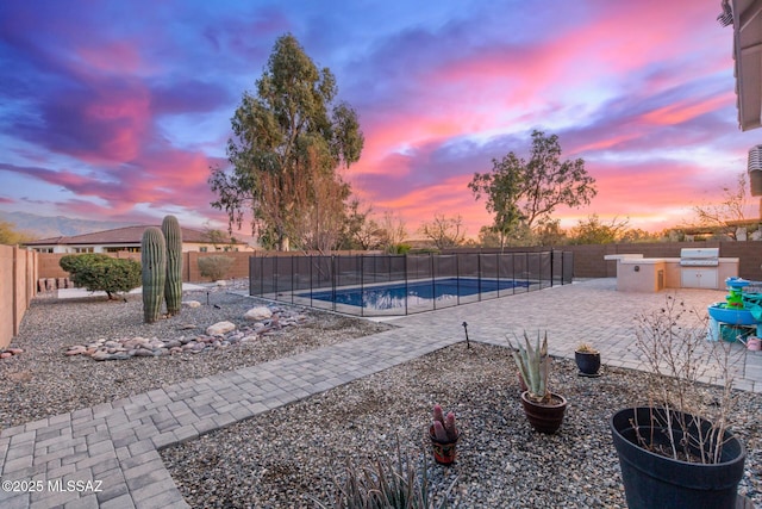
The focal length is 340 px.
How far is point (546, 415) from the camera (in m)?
2.330
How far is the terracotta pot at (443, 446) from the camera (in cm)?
203.9
